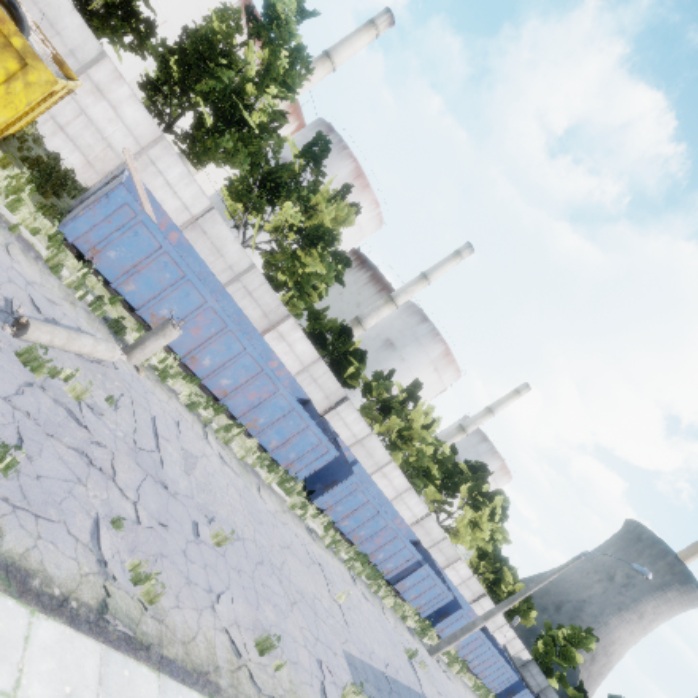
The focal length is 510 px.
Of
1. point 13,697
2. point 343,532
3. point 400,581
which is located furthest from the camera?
point 400,581

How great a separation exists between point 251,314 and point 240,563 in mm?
14420

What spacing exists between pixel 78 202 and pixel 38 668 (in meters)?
14.5

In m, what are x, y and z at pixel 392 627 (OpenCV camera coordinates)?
(1.79, 11.48, 19.66)

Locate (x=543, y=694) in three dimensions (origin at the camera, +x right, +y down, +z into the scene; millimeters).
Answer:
(18250, 32494, 44615)

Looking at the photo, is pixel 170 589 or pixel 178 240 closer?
pixel 170 589

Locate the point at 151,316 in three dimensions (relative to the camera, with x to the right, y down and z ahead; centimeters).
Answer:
(-587, -87, 1513)

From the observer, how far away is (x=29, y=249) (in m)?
11.5

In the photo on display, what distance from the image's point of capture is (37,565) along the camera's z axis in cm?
559

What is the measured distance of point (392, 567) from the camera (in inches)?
928

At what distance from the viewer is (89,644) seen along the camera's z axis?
5.47 metres

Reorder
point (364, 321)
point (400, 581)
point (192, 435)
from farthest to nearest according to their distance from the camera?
point (364, 321)
point (400, 581)
point (192, 435)

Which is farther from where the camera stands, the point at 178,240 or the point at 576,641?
the point at 576,641

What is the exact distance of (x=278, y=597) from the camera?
11.3 meters

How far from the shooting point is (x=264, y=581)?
1112 centimetres

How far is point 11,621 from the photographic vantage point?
4.81 metres

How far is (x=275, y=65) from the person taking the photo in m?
21.3

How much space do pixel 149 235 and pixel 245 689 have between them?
11485 mm

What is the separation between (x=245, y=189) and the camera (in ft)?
84.4

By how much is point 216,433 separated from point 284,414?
3.44 metres

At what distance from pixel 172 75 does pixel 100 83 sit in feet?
10.3

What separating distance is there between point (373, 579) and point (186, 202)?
58.8 feet

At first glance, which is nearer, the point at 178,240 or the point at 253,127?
the point at 178,240
